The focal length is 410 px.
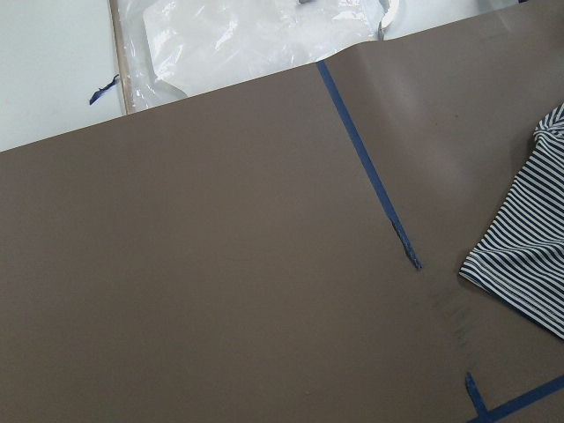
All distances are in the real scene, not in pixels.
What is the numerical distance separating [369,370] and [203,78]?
42.1cm

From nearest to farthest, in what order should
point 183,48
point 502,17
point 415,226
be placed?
point 415,226 → point 502,17 → point 183,48

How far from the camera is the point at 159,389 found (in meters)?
0.36

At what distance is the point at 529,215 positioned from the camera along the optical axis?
433 millimetres

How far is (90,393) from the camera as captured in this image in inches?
13.99

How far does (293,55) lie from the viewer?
1.920ft

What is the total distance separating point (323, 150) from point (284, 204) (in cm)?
7.5

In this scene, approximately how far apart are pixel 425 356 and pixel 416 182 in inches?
6.85

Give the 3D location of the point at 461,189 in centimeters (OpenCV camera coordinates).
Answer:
(19.0, -2.6, 43.5)

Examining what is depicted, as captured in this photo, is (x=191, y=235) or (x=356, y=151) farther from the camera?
(x=356, y=151)

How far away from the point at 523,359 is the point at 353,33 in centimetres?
47.6

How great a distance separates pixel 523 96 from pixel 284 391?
42.0 centimetres

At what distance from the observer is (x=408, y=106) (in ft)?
1.51

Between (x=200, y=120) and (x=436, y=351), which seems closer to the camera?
(x=436, y=351)

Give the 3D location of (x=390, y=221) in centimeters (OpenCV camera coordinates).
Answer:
(11.1, 0.8, 42.0)

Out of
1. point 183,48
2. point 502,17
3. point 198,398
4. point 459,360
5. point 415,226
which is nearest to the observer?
point 198,398

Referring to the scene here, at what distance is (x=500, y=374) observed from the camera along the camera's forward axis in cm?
38.3

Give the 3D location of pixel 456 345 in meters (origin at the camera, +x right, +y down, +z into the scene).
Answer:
(0.165, 0.125, 0.388)

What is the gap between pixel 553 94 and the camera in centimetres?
47.8

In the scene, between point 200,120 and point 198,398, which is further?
point 200,120

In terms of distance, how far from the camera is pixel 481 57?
48.5cm

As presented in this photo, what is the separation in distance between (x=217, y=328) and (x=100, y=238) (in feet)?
0.47

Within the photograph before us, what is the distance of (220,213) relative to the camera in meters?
0.41
